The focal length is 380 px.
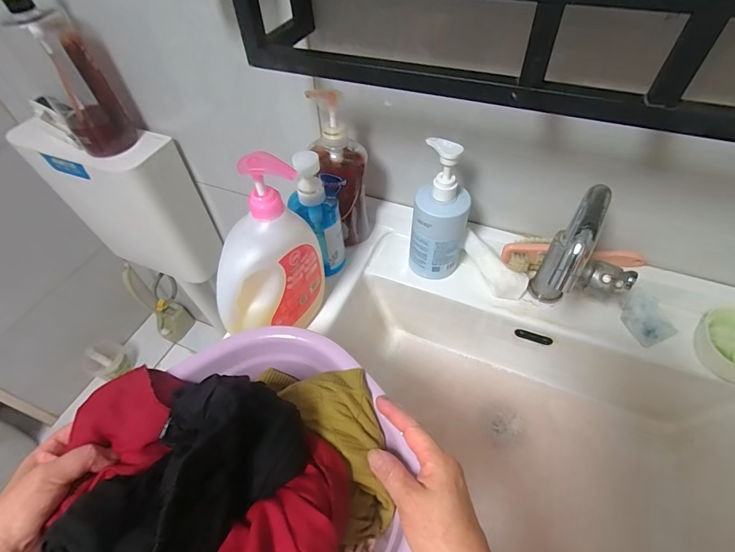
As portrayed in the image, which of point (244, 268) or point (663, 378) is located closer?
point (244, 268)

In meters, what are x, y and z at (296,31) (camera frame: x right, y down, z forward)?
(-0.088, -0.304, 0.475)

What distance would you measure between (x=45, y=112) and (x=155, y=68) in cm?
26.5

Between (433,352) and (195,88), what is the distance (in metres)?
0.678

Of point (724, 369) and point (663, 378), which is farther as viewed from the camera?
point (663, 378)

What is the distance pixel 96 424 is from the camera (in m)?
0.331

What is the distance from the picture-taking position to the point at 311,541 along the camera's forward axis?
245 millimetres

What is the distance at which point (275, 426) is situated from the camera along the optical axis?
29.3 cm

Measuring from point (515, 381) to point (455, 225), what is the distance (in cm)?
28.0

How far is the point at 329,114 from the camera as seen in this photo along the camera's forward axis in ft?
1.576

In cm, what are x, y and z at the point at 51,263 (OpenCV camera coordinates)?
(-96.2, -3.7, 116.3)

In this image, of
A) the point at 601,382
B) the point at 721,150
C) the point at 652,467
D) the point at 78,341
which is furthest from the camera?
the point at 78,341

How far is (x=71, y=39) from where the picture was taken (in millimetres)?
578

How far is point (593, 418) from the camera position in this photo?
0.576 metres

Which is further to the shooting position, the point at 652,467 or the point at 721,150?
the point at 652,467

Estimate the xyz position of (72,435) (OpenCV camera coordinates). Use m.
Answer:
(-0.261, 0.141, 0.337)

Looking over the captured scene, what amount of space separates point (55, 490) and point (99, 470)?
0.101 feet

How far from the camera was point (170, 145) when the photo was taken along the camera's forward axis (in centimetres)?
72.4

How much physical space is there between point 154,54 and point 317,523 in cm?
77.9

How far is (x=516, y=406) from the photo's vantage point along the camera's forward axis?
1.919ft

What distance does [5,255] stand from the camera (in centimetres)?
106.2

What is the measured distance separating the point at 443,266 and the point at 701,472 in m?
0.407

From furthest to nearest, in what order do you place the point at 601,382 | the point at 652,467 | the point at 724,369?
the point at 601,382, the point at 652,467, the point at 724,369
